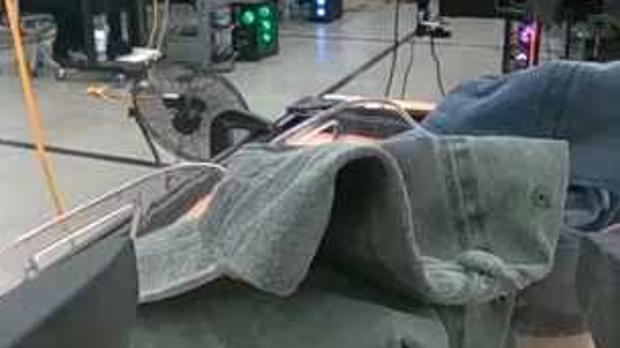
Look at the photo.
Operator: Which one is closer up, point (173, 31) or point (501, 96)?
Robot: point (501, 96)
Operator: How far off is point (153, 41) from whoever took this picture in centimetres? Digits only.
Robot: 470
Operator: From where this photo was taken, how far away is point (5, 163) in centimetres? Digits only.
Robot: 312
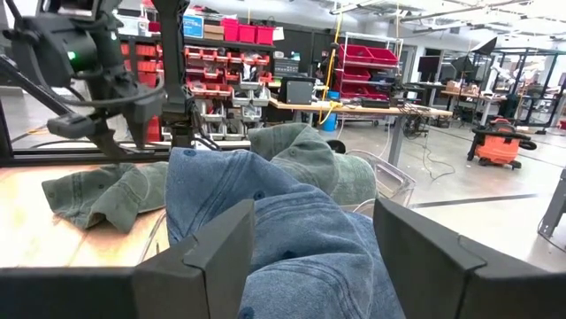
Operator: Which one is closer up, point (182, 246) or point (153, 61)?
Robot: point (182, 246)
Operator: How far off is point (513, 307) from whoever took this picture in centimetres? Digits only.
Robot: 5
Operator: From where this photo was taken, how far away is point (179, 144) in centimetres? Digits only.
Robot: 70
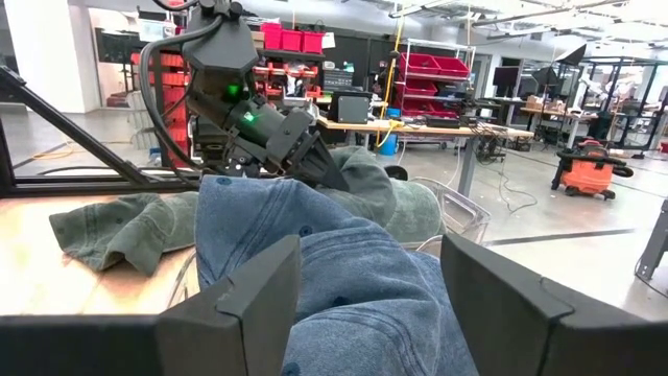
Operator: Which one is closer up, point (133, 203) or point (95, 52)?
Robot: point (133, 203)
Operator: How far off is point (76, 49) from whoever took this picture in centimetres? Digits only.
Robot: 439
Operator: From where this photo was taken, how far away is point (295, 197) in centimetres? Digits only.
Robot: 22
